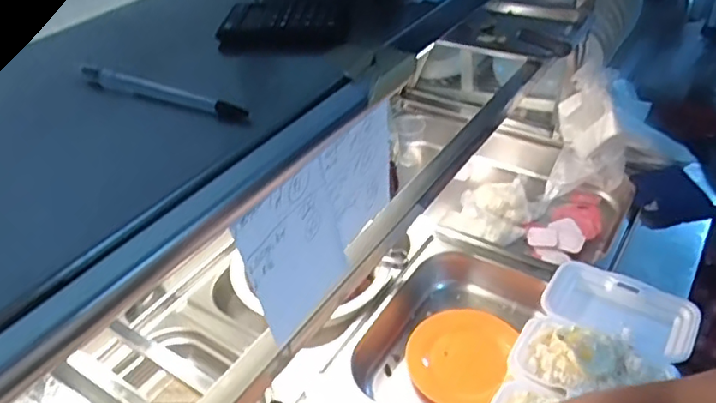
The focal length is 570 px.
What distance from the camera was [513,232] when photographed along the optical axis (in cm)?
101.4

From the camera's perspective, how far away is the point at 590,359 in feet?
2.215

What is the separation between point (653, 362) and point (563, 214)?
0.396m

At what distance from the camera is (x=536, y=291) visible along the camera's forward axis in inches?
34.39

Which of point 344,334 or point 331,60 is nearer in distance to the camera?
point 331,60

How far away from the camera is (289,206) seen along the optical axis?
36.9 centimetres

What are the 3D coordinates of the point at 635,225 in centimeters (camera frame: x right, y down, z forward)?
(45.3, 3.8, 93.8)

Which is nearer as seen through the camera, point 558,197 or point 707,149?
point 558,197

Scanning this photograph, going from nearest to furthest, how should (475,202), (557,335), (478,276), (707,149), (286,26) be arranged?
(286,26) → (557,335) → (478,276) → (475,202) → (707,149)

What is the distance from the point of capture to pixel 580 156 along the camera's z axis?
107.9cm

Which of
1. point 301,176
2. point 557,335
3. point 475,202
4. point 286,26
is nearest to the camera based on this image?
point 301,176

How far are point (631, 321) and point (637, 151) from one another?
1.184ft

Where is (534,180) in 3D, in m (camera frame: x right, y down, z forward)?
(0.342, -0.041, 1.114)

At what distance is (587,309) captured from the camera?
0.810m

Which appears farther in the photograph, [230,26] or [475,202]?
[475,202]

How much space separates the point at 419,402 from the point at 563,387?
19.8cm

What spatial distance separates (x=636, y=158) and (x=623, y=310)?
0.363 meters

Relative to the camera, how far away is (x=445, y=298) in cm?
92.3

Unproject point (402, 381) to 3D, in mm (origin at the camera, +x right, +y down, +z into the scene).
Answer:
(63, 253, 806)

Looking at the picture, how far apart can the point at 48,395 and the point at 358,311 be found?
1.582 feet

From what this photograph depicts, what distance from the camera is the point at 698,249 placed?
2.908 ft

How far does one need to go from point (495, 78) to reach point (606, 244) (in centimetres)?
42.0

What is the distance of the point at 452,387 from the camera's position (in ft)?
2.601
